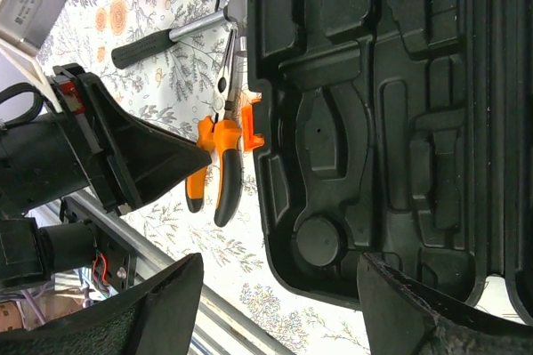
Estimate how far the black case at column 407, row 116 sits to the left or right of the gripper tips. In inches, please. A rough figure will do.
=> 3 inches right.
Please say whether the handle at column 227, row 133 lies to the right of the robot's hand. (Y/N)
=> N.
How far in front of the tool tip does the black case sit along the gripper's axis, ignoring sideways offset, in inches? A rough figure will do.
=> About 4 inches.
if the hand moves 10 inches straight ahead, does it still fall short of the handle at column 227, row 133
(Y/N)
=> N.
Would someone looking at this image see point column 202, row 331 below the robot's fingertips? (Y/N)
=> Y.
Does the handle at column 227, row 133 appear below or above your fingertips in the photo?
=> Above.
